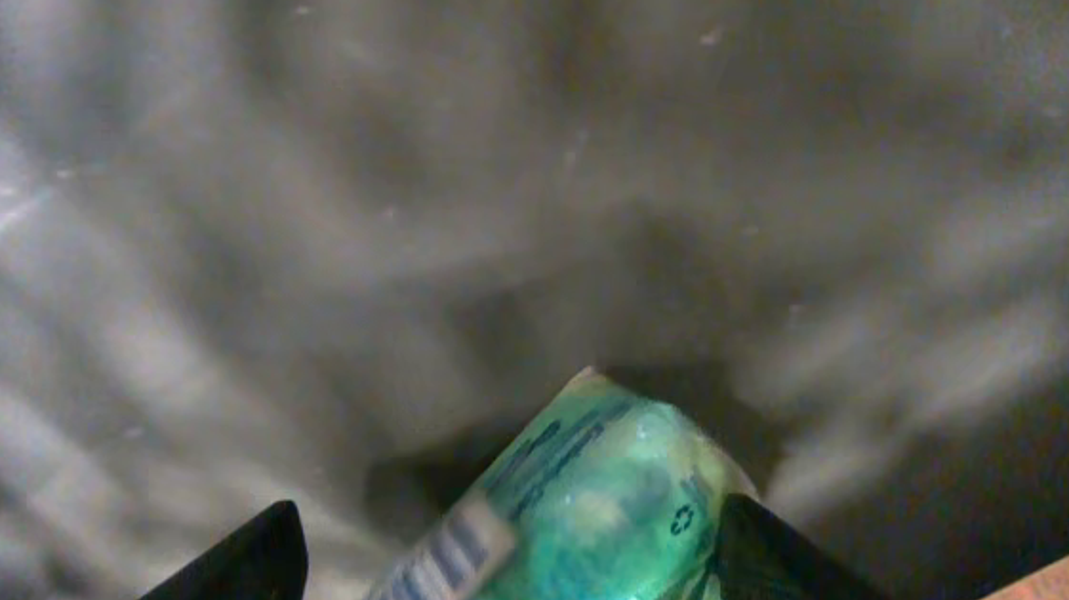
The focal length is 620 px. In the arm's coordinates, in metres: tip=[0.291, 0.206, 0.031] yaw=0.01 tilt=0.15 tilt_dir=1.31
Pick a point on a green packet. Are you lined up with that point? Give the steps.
Green packet: at (559, 562)
Spot straight below the gripper: (509, 532)
Offset right in the picture ≈ 0.006 m
Offset up in the picture ≈ 0.005 m (measured parallel to the ground, though from here the point appears below the landing spot)
Picture right, in the arm's axes = (cos(yaw), sin(yaw)) = (cos(0.01), sin(0.01)) = (1.000, 0.010)
Picture up, in the arm's axes = (-sin(yaw), cos(yaw)) = (-0.010, 1.000)
Move = offset right × picture right + offset up × picture up = 0.006 × (1.000, 0.010) + 0.005 × (-0.010, 1.000) = (0.006, 0.005) m
New position = tip + move = (0.291, 0.206) + (0.006, 0.005) = (0.297, 0.211) m
Distance to move = √(0.006² + 0.005²) = 0.008 m
Lined up (within 0.02 m)? 0.008 < 0.02, so yes
